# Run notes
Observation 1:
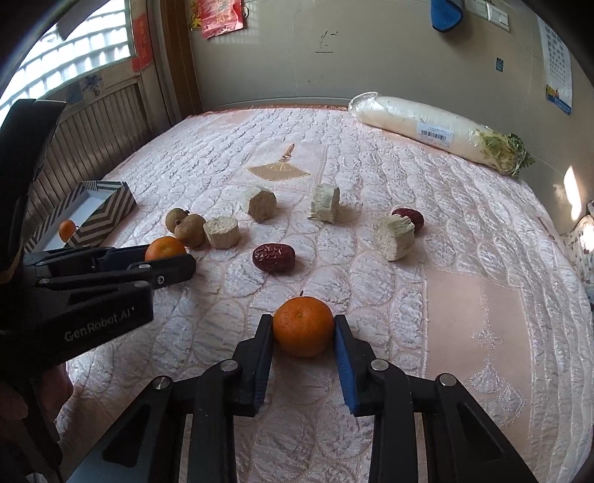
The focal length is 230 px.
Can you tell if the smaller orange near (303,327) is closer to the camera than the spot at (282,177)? yes
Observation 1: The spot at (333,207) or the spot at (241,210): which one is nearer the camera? spot at (333,207)
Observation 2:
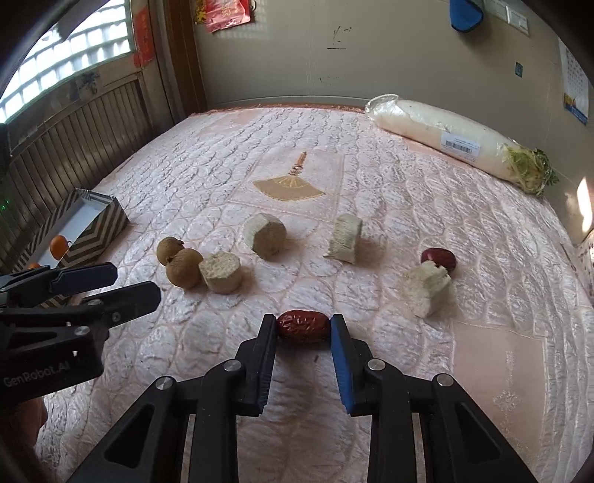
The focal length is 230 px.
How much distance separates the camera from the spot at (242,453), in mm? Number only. 85
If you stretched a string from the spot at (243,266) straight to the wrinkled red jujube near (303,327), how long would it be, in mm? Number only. 69
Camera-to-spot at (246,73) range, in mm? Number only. 528
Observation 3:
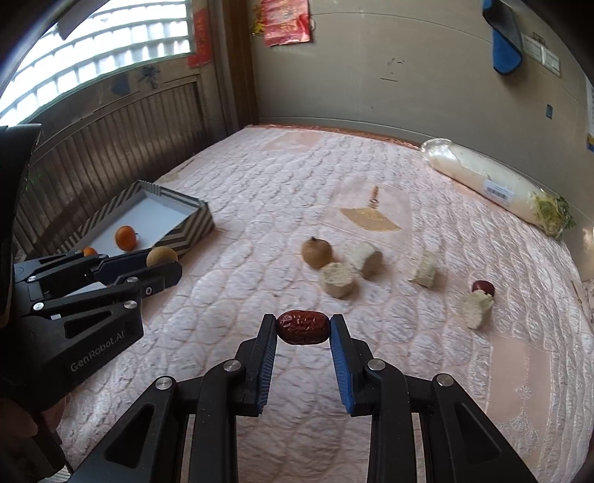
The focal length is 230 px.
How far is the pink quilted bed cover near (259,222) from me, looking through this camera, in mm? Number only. 260
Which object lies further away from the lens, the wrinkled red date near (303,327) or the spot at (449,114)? spot at (449,114)
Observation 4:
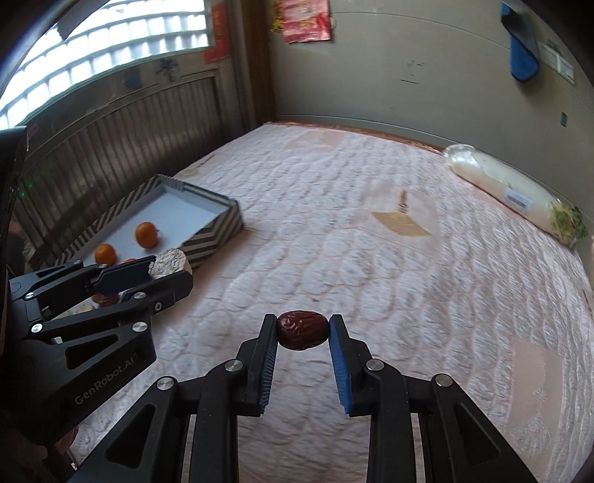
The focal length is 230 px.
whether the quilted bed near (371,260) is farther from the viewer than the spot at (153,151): no
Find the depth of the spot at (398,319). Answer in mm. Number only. 169
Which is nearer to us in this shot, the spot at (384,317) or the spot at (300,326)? spot at (300,326)
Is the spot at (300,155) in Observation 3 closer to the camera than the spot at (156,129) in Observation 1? yes
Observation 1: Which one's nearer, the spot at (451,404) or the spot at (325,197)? spot at (451,404)
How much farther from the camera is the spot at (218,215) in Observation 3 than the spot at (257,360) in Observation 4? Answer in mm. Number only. 198
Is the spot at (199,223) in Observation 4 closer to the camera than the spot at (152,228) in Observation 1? no
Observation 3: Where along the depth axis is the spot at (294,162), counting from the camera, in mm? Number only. 373
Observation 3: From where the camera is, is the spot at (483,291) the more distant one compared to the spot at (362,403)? yes
